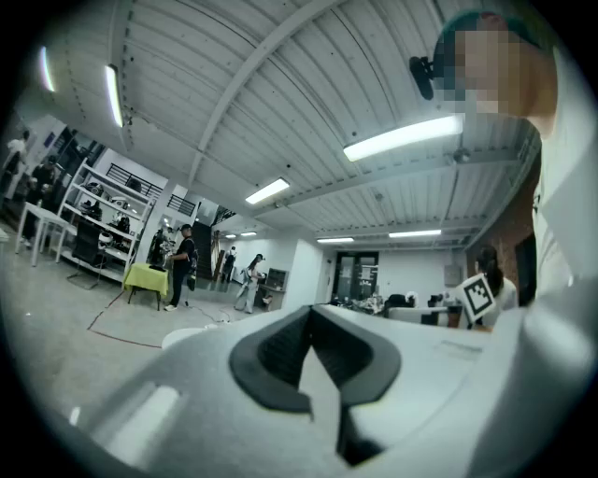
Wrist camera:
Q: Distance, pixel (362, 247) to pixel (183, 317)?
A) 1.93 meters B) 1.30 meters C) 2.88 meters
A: C) 2.88 meters
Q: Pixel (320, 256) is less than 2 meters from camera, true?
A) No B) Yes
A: A) No
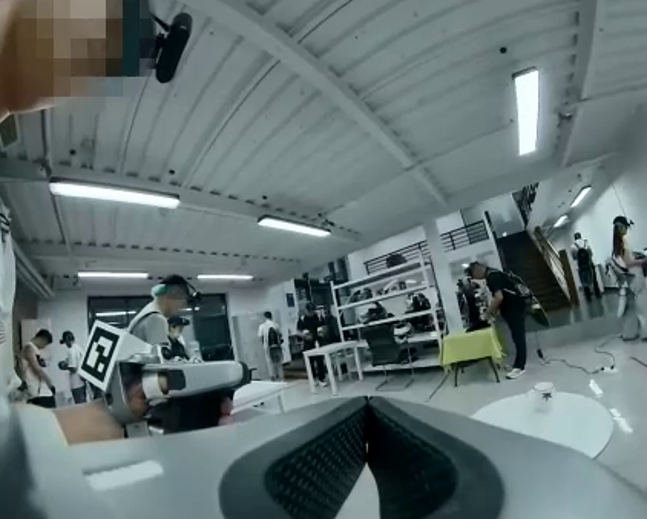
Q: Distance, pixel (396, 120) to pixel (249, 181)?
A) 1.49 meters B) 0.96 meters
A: B) 0.96 meters
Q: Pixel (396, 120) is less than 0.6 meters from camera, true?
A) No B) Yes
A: A) No
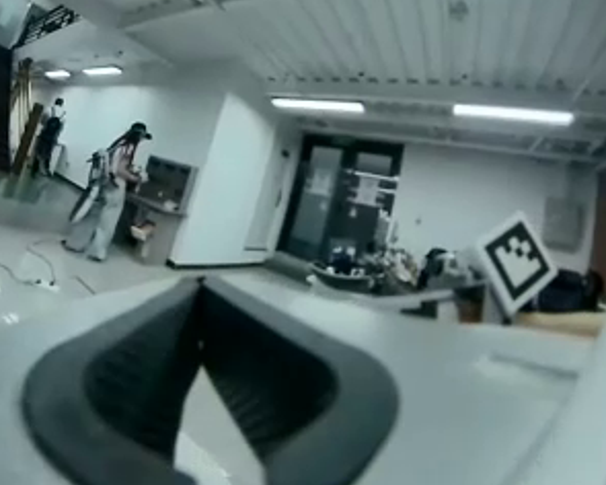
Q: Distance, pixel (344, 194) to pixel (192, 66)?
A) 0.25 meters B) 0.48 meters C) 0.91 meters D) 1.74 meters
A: D) 1.74 meters
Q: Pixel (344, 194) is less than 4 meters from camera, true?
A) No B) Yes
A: B) Yes
